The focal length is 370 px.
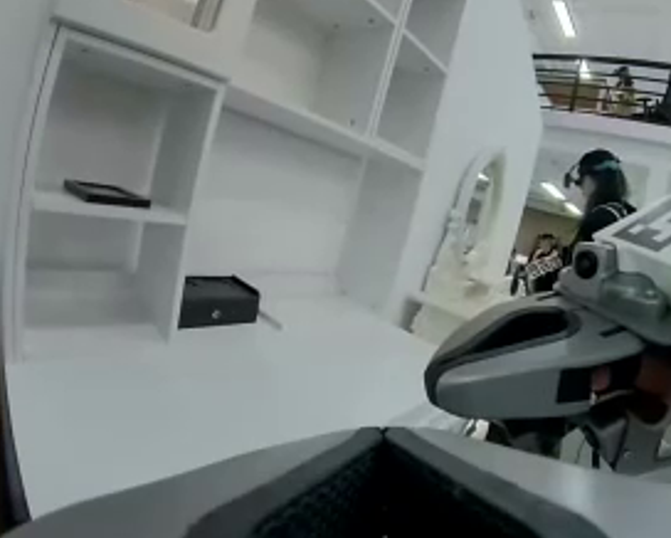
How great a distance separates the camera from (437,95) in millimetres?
1010

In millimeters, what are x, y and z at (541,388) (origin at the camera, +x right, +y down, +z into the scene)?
(85, 52, 139)

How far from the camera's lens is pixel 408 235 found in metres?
1.129

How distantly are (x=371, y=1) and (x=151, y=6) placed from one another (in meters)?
0.494

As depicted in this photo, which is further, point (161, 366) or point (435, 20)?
point (435, 20)

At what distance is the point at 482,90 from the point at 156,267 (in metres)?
1.568

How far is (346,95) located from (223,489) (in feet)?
3.123

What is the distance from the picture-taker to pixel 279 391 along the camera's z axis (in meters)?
0.631

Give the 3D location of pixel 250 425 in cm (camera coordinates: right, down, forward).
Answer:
(-12.5, 22.6, 52.2)

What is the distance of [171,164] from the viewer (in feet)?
2.275

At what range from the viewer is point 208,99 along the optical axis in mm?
602

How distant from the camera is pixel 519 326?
181mm

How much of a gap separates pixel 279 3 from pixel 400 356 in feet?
3.024

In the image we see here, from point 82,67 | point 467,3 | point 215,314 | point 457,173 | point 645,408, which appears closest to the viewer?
point 645,408

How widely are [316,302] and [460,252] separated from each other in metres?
0.903

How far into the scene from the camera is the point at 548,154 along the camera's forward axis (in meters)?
3.617

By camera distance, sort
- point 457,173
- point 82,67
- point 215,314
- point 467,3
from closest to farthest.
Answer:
point 82,67 < point 215,314 < point 467,3 < point 457,173

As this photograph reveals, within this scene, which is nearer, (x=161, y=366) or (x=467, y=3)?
(x=161, y=366)

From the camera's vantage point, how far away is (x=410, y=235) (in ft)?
3.736

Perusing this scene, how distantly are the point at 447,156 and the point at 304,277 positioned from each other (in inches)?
32.89

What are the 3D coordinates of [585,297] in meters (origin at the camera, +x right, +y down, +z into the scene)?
(0.140, 0.018, 0.182)

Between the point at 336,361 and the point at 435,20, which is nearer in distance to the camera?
the point at 336,361

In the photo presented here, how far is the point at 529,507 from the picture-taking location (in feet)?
0.200
